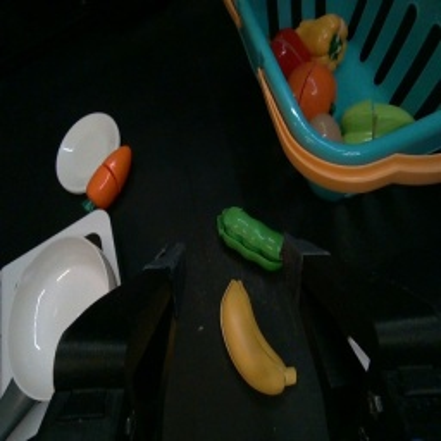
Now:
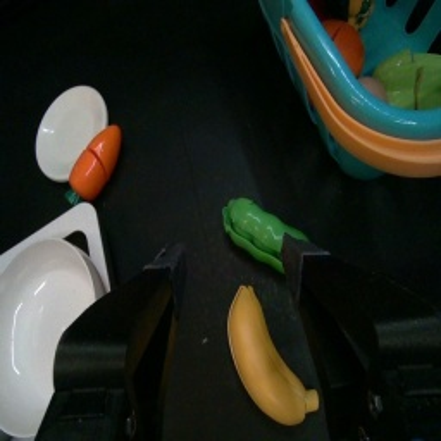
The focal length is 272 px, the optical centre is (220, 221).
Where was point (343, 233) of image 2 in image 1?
[320, 237]
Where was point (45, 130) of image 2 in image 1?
[65, 149]
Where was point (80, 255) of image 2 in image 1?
[97, 251]
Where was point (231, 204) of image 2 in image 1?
[225, 211]
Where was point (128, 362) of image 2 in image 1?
on the gripper
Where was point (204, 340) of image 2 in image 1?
[199, 327]
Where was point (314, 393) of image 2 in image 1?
[293, 369]
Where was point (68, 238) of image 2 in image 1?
[86, 237]
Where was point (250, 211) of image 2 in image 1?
[240, 217]
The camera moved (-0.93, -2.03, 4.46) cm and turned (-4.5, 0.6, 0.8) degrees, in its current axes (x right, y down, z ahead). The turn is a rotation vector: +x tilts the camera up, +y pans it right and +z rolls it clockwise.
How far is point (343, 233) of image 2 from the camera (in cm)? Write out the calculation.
Same point in image 1: (320, 237)
Lens distortion: small
With the camera's turn undone = (320, 237) rotated by (4.5, -0.6, -0.8) degrees = (317, 214)
Disparity in x = 317 - 343 = -26 px
Pixels from centre = 317 - 220 = 97 px
Depth = (focal length * move right - pixels from centre * move ahead) / disparity = (272 * (-0.93) - 97 * 4.46) / (-26) = (-252.96 - 432.62) / (-26) = -685.58 / (-26) = 26.4 cm
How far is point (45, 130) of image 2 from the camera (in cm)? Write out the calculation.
Same point in image 1: (65, 149)
Lens distortion: small, but non-square pixels can throw off triangulation
Depth by eye ≈ 38.0 cm
